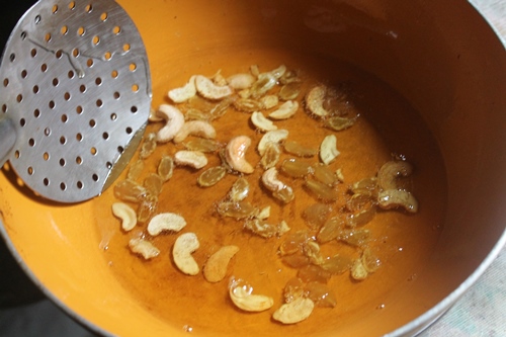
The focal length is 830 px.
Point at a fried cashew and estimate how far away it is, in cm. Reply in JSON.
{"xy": [248, 298], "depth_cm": 43.9}
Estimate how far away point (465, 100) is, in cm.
47.0
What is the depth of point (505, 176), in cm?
41.1
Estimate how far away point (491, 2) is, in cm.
51.9
